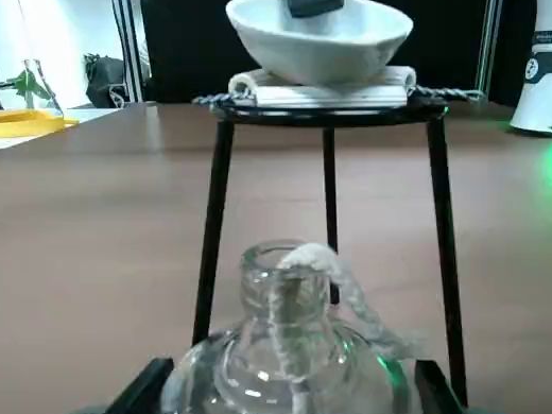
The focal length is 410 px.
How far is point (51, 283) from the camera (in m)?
0.277
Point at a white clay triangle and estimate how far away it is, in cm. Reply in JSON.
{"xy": [323, 90], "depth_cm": 12.8}
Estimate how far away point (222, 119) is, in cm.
13.4
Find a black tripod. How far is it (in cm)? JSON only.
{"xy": [213, 227], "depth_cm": 14.5}
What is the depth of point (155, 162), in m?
0.595
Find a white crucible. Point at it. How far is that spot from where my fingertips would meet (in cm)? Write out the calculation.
Where the fingertips would meet: at (297, 365), depth ≈ 15.6 cm
White crucible: at (317, 40), depth ≈ 12.0 cm
Forward = object depth - fingertip depth = 12.0 - 15.6 = -3.6 cm
Right of the fingertips ≈ 0.8 cm
Down from the fingertips ≈ -10.6 cm
Straight-line distance = sqrt(forward^2 + right^2 + down^2) = sqrt((-3.6)^2 + 0.8^2 + (-10.6)^2) = 11.2 cm
